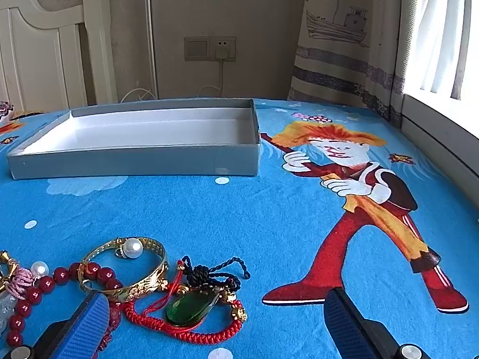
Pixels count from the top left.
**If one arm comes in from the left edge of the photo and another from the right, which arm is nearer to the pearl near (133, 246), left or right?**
left

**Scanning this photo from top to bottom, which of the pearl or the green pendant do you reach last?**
the green pendant

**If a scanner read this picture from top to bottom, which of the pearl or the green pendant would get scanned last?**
the green pendant

